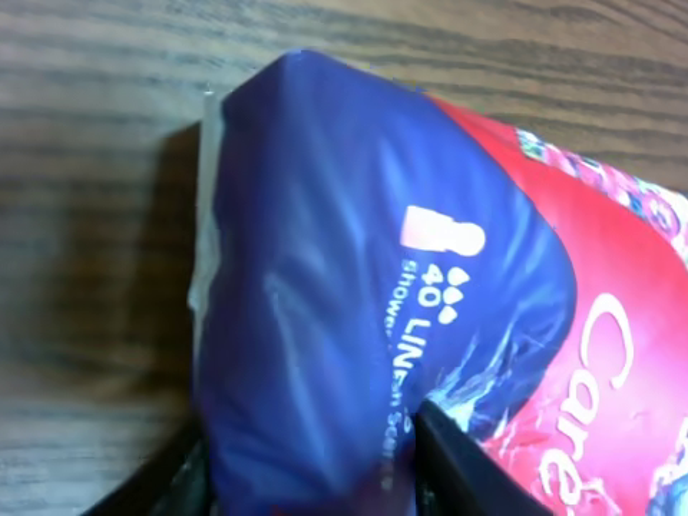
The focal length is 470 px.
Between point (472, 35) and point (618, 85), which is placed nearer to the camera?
point (472, 35)

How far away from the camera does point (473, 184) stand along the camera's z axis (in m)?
0.076

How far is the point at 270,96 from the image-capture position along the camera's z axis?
0.067 meters

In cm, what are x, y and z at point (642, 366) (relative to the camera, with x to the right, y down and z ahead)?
(6.1, 2.2, 9.7)

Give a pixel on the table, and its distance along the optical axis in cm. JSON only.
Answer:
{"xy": [9, 144], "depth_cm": 9.7}

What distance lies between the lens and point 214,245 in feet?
0.244

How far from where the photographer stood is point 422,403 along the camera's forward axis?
0.084 metres

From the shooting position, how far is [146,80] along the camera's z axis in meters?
0.107

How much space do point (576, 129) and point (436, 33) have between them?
64 millimetres

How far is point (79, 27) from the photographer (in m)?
0.101

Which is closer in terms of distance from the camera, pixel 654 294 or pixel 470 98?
pixel 654 294

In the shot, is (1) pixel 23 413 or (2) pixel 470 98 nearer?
(1) pixel 23 413

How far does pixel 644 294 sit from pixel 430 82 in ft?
0.270

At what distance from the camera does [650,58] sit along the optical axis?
18.0 cm

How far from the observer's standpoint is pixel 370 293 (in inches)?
2.75

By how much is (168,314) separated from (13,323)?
0.109 feet

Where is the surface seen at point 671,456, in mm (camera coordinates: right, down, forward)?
(73, 44, 107)

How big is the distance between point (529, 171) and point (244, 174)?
5.0 cm
